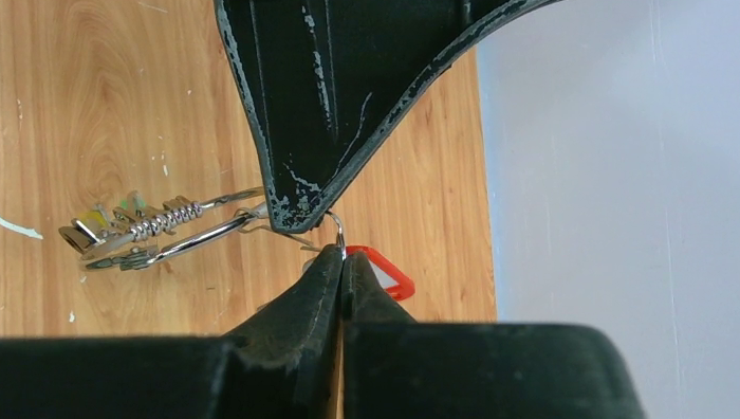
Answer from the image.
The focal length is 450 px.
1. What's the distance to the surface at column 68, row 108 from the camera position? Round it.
Roughly 0.31 m
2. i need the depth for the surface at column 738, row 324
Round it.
Roughly 0.52 m
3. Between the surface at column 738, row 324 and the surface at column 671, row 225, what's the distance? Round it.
Roughly 0.13 m
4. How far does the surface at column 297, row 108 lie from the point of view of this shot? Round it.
Roughly 0.13 m
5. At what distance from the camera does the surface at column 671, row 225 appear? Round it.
Roughly 0.56 m
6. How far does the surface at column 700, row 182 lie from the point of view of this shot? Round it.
Roughly 0.53 m
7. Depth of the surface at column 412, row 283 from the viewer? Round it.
Roughly 0.54 m
